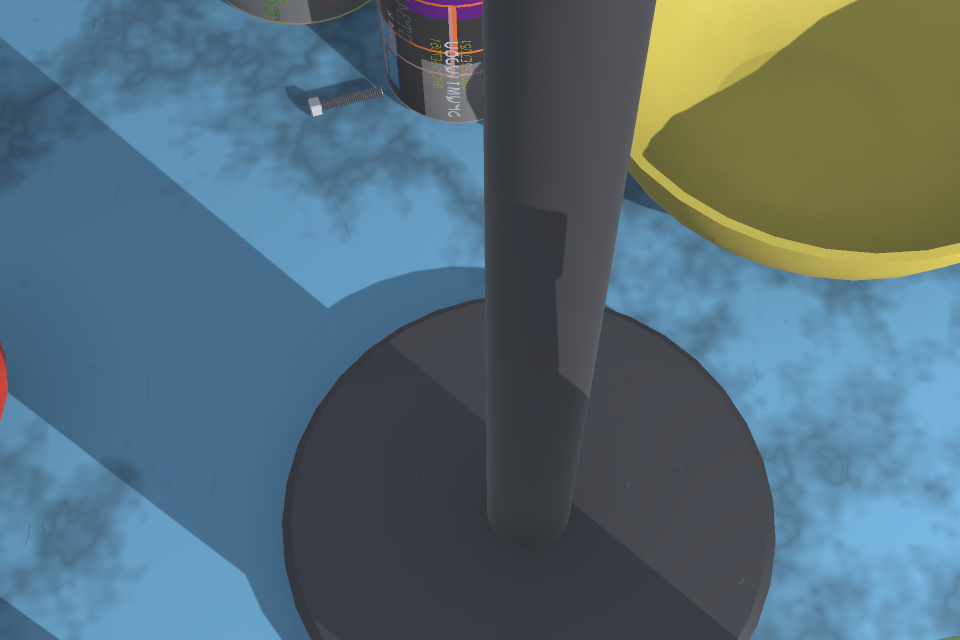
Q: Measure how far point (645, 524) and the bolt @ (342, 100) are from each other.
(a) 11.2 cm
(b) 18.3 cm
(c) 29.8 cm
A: b
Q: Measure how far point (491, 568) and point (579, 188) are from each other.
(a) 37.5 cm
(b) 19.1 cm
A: b
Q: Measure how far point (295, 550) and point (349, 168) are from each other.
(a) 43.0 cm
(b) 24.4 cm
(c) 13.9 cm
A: c
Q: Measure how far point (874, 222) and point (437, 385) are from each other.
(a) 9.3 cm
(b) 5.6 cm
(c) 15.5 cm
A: c
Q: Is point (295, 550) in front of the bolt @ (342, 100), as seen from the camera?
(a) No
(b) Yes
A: b
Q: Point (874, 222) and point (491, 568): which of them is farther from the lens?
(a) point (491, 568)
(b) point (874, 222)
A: b
